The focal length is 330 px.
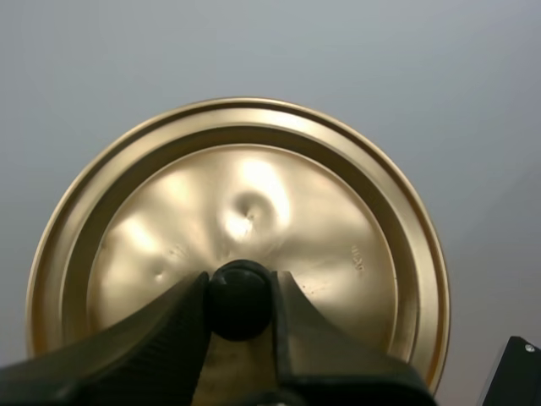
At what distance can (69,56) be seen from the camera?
13.93 inches

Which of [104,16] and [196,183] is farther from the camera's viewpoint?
[104,16]

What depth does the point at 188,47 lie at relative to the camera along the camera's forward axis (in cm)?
35.7

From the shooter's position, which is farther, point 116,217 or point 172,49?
point 172,49

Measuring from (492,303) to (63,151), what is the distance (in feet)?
1.958

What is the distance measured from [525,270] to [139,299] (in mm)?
533

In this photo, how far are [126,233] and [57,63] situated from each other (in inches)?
12.22

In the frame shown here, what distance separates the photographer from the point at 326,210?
0.500ft

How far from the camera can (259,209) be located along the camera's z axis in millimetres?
150

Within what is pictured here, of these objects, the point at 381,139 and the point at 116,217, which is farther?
the point at 381,139

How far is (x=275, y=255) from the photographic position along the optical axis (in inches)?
5.78

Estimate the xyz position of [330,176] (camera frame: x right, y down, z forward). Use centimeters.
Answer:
(2.6, -1.2, 15.6)

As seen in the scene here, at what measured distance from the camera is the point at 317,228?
0.151 metres

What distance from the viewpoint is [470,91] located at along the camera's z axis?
373 millimetres

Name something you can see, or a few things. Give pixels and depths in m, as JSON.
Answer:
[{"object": "lid", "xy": [254, 194], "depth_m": 0.151}]

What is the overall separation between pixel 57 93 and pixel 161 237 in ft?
1.007

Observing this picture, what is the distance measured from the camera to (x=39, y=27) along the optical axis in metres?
0.349

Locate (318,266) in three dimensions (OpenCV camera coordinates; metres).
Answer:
(0.019, 0.029, 0.148)
